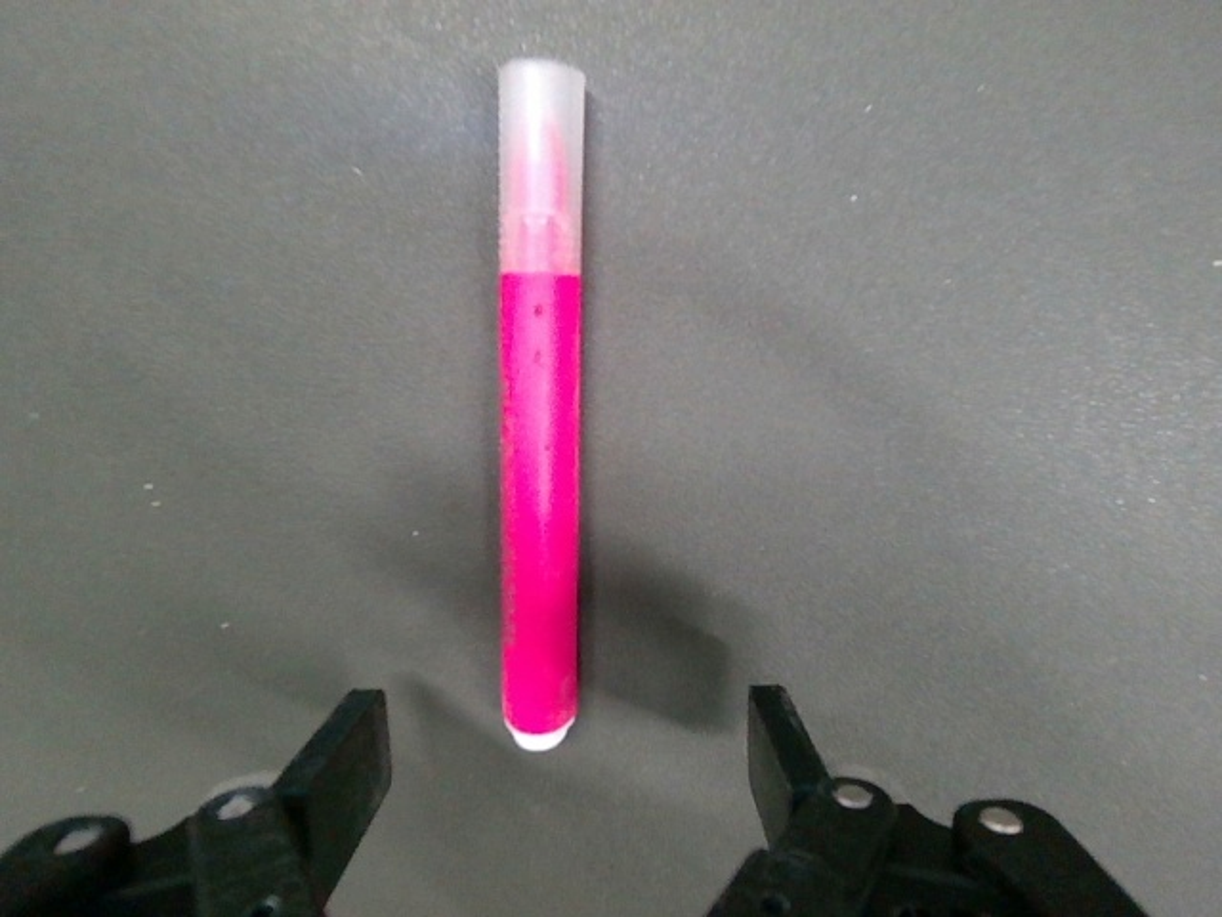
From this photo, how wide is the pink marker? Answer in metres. 0.016 metres or so.
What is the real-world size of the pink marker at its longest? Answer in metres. 0.135 metres, roughly.
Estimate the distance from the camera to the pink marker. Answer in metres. The pink marker sits about 0.147 metres away.
